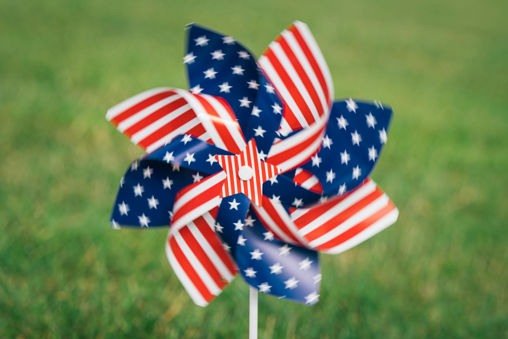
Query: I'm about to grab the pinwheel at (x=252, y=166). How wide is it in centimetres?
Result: 19.9
